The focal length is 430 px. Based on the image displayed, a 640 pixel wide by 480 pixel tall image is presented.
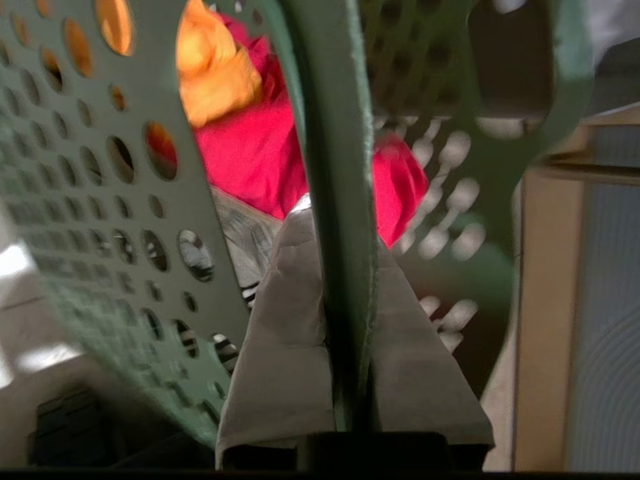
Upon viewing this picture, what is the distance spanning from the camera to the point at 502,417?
0.993 meters

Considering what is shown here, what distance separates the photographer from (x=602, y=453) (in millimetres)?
863

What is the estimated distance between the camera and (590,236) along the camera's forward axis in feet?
2.503

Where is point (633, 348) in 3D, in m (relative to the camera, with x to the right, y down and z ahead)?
(0.536, 0.186, 0.772)

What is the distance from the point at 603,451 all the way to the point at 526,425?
15.0 cm

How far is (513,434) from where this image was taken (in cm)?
101.7

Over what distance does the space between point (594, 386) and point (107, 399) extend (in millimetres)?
855

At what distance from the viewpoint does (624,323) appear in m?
0.771

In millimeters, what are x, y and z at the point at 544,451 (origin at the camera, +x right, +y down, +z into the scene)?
(487, 461, 963)

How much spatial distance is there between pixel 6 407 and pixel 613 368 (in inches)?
37.55

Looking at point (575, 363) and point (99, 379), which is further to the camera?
point (575, 363)

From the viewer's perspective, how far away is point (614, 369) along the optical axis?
0.809 metres

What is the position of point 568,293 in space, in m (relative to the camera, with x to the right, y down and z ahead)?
(0.461, 0.099, 0.833)

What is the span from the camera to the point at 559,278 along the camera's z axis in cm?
83.4

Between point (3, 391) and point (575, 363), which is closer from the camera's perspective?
point (3, 391)

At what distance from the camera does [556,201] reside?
789mm

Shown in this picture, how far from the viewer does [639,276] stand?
0.728m

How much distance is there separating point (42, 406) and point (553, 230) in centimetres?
83.7

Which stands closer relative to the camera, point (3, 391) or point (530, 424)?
point (3, 391)

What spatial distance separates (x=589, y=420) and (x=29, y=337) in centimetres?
97.9

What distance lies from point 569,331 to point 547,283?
10.2 cm
